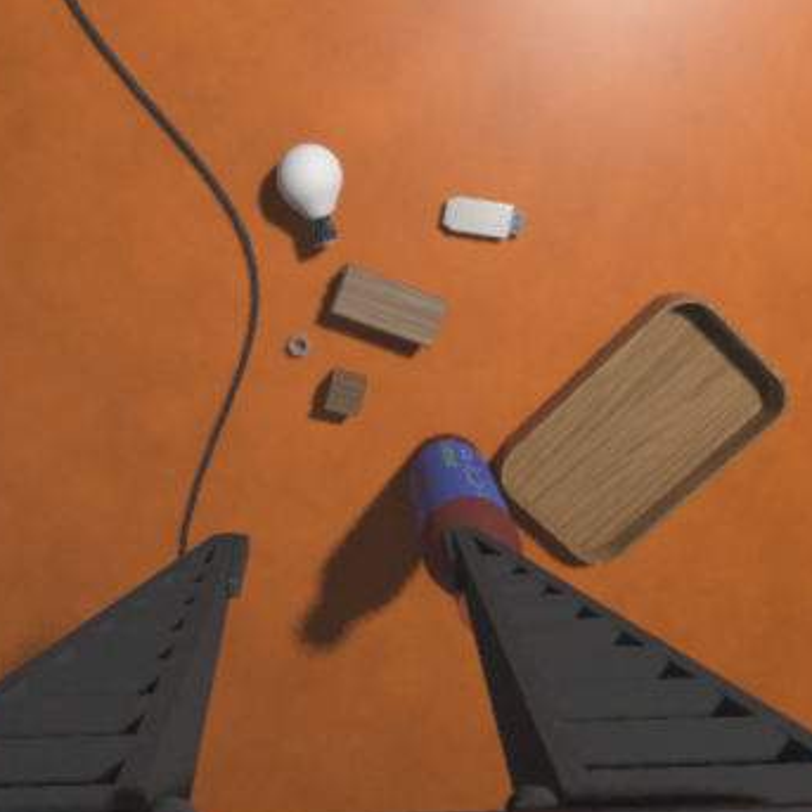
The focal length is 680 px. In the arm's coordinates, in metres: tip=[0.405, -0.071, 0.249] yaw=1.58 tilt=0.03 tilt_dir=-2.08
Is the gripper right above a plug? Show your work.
Plug: at (484, 218)
Going straight down, the gripper lands at: (349, 302)
Offset right in the picture ≈ 0.083 m
Offset up in the picture ≈ 0.047 m
Picture right, in the arm's axes = (cos(yaw), sin(yaw)) = (cos(1.58), sin(1.58)) = (-0.009, 1.000)
Picture up, in the arm's axes = (-sin(yaw), cos(yaw)) = (-1.000, -0.009)
Move = offset right * picture right + offset up * picture up = 0.083 * (-0.009, 1.000) + 0.047 * (-1.000, -0.009) = (-0.048, 0.083) m
Goal = tip + move = (0.405, -0.071) + (-0.048, 0.083) = (0.357, 0.012) m
Length of the move = sqrt((-0.048)^2 + 0.083^2) = 0.096 m
Lined up (within 0.02 m)? 0.096 >= 0.02, so no
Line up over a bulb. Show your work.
Bulb: at (311, 188)
Going straight down, the gripper lands at: (349, 302)
Offset right in the picture ≈ -0.020 m
Offset up in the picture ≈ 0.069 m
Picture right, in the arm's axes = (cos(yaw), sin(yaw)) = (cos(1.58), sin(1.58)) = (-0.009, 1.000)
Picture up, in the arm's axes = (-sin(yaw), cos(yaw)) = (-1.000, -0.009)
Move = offset right * picture right + offset up * picture up = -0.020 * (-0.009, 1.000) + 0.069 * (-1.000, -0.009) = (-0.069, -0.021) m
Goal = tip + move = (0.405, -0.071) + (-0.069, -0.021) = (0.336, -0.092) m
Length of the move = sqrt((-0.069)^2 + (-0.021)^2) = 0.072 m
Lined up before the move (within 0.02 m)? 0.072 >= 0.02, so no
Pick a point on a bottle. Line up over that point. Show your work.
Bottle: at (455, 500)
Going straight down, the gripper lands at: (349, 302)
Offset right in the picture ≈ 0.055 m
Offset up in the picture ≈ -0.097 m
Picture right, in the arm's axes = (cos(yaw), sin(yaw)) = (cos(1.58), sin(1.58)) = (-0.009, 1.000)
Picture up, in the arm's axes = (-sin(yaw), cos(yaw)) = (-1.000, -0.009)
Move = offset right * picture right + offset up * picture up = 0.055 * (-0.009, 1.000) + (-0.097) * (-1.000, -0.009) = (0.097, 0.056) m
Goal = tip + move = (0.405, -0.071) + (0.097, 0.056) = (0.502, -0.015) m
Length of the move = sqrt(0.097^2 + 0.056^2) = 0.112 m
Lined up before the move (within 0.02 m)? 0.112 >= 0.02, so no
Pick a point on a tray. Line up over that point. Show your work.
Tray: at (642, 427)
Going straight down, the gripper lands at: (349, 302)
Offset right in the picture ≈ 0.194 m
Offset up in the picture ≈ -0.093 m
Picture right, in the arm's axes = (cos(yaw), sin(yaw)) = (cos(1.58), sin(1.58)) = (-0.009, 1.000)
Picture up, in the arm's axes = (-sin(yaw), cos(yaw)) = (-1.000, -0.009)
Move = offset right * picture right + offset up * picture up = 0.194 * (-0.009, 1.000) + (-0.093) * (-1.000, -0.009) = (0.091, 0.195) m
Goal = tip + move = (0.405, -0.071) + (0.091, 0.195) = (0.496, 0.124) m
Length of the move = sqrt(0.091^2 + 0.195^2) = 0.215 m
Lined up before the move (within 0.02 m)? 0.215 >= 0.02, so no
